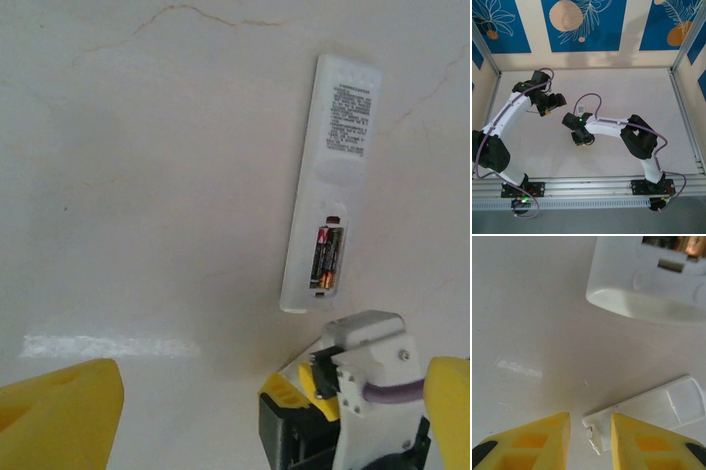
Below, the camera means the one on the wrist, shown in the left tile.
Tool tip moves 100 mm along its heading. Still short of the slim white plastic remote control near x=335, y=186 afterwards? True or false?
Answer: true
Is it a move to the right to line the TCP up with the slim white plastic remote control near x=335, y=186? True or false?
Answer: true
